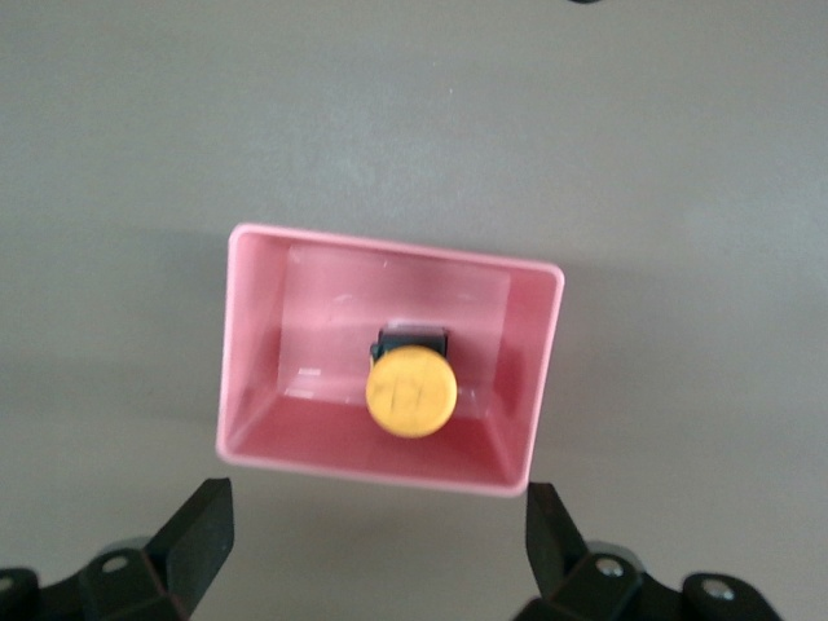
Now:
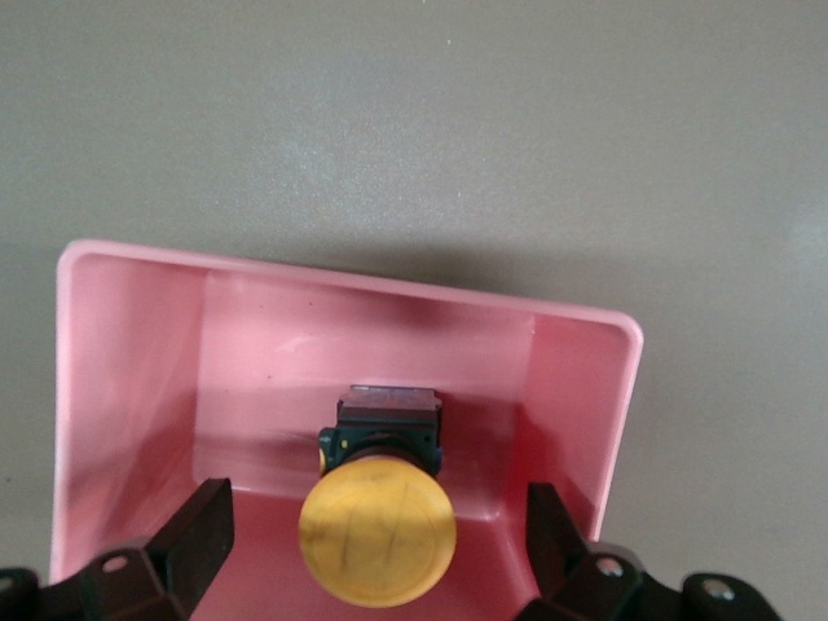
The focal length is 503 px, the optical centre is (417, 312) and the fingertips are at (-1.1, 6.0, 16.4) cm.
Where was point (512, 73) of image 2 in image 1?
[494, 111]
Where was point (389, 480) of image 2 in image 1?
[418, 358]
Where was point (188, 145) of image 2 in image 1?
[276, 162]
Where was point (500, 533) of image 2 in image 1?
[487, 424]
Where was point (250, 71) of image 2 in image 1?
[317, 111]
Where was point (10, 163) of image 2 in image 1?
[159, 175]
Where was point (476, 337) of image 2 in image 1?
[470, 289]
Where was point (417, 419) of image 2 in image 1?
[432, 338]
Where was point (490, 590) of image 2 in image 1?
[480, 452]
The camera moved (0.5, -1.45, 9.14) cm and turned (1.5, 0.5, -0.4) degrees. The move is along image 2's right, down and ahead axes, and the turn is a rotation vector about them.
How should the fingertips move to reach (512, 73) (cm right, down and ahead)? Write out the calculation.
Same point in image 1: (494, 111)
Lens distortion: small
With the camera's turn undone = (494, 111) rotated by (-1.5, -0.5, 0.4) degrees = (490, 127)
Parallax in y = 127 - 73 = 54 px
Pixels from centre = 127 - 312 = -185 px
Depth = (focal length · move down - pixels from centre · move ahead) / parallax = (503 · (-1.45) - (-185) · 9.14) / 54 = (-729.35 - (-1690.9)) / 54 = 961.55 / 54 = 17.8 cm
Right of the camera = (x - centre x) · depth / focal length = (512 - 417) · 17.8 / 503 = 3.4 cm
Down from the camera = (y - centre y) · depth / focal length = (73 - 312) · 17.8 / 503 = -8.5 cm
Offset = (right, down, depth) - fingertips = (3.4, -8.5, 17.8) - (-1.1, 6.0, 16.4) = (4.5, -14.5, 1.4) cm
Would closing now pinch that exact spot? no
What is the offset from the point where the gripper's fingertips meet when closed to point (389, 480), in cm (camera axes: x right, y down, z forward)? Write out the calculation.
Same point in image 1: (418, 358)
Lens distortion: small
With the camera's turn undone = (418, 358) rotated by (-1.5, -0.5, 0.4) degrees = (413, 371)
Parallax in y = 371 - 480 = -109 px
Pixels from centre = 371 - 312 = 59 px
Depth = (focal length · move down - pixels from centre · move ahead) / parallax = (503 · (-1.45) - 59 · 9.14) / (-109) = (-729.35 - 539.26) / (-109) = -1268.61 / (-109) = 11.6 cm
Right of the camera = (x - centre x) · depth / focal length = (389 - 417) · 11.6 / 503 = -0.6 cm
Down from the camera = (y - centre y) · depth / focal length = (480 - 312) · 11.6 / 503 = 3.9 cm
Offset = (right, down, depth) - fingertips = (-0.6, 3.9, 11.6) - (-1.1, 6.0, 16.4) = (0.5, -2.1, -4.8) cm
Would closing now pinch that exact spot? no
